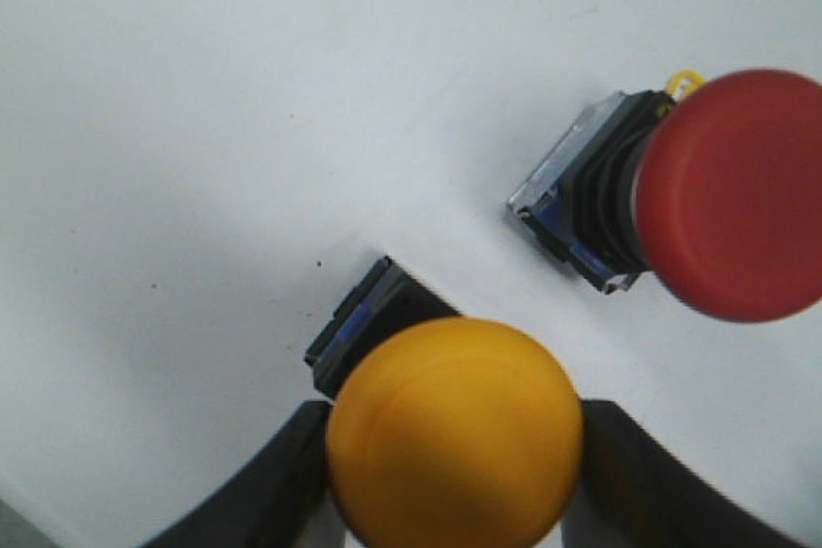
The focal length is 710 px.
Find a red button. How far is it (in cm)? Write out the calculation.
Location: (757, 186)
Endpoints: (755, 70), (755, 320)
Size in pixels = 320 − 70 = 250 px
True size ≈ 3.7 cm
Distance from the camera = focal length × true size / size in pixels = 710 × 3.7 / 250 = 10.5 cm
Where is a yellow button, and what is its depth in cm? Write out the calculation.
Location: (453, 439)
Endpoints: (327, 446), (580, 446)
Size in pixels = 580 − 327 = 253 px
True size ≈ 3.8 cm
Distance from the camera = focal length × true size / size in pixels = 710 × 3.8 / 253 = 10.7 cm
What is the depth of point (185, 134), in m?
0.163
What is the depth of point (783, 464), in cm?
19.9
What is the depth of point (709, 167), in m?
0.103
